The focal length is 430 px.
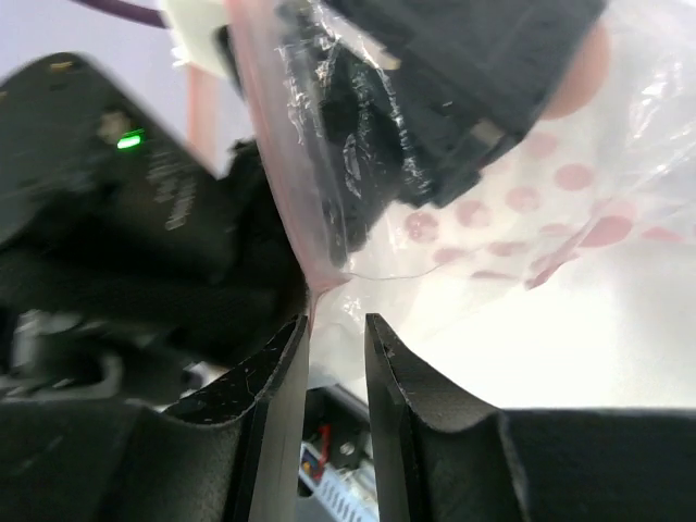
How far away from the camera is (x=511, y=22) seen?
147mm

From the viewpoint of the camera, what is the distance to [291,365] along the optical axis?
0.100m

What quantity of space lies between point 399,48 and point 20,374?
0.181 meters

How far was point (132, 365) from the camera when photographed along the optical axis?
159 mm

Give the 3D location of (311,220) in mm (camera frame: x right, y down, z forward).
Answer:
(-13, -16, 155)

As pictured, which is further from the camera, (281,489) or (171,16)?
(171,16)

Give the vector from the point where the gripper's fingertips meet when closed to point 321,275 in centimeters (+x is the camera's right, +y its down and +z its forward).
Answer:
(-0.6, -1.6, 1.4)

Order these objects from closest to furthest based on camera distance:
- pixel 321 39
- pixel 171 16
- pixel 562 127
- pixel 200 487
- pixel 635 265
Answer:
1. pixel 200 487
2. pixel 321 39
3. pixel 171 16
4. pixel 635 265
5. pixel 562 127

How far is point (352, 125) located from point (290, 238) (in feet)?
0.151

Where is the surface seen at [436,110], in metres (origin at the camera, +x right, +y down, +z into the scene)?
(0.030, -0.052, 0.142)

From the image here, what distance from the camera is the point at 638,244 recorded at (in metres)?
0.300

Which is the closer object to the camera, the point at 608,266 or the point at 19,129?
the point at 19,129

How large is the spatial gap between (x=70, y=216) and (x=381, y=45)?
0.357ft

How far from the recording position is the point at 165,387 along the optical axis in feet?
0.559

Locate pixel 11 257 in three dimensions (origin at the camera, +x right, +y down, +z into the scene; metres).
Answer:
(-0.076, -0.002, 0.094)

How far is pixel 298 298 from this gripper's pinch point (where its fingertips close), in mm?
18

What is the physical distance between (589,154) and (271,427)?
349mm

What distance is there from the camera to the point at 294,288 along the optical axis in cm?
15.4

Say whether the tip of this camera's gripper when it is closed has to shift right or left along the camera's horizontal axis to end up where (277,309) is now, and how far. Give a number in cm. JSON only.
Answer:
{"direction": "left", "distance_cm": 2.0}

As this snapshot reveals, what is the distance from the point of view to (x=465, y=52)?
0.137m

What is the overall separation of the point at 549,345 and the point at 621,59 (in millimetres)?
234

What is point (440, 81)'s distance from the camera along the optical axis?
13.8cm

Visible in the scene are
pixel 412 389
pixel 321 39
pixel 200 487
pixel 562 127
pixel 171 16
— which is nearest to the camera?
pixel 200 487

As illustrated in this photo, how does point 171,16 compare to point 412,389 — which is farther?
point 171,16

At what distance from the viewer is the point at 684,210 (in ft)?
0.926

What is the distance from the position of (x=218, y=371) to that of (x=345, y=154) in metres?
0.089

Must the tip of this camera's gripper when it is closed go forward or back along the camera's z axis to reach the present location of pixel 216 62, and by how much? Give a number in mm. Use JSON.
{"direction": "forward", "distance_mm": 34}
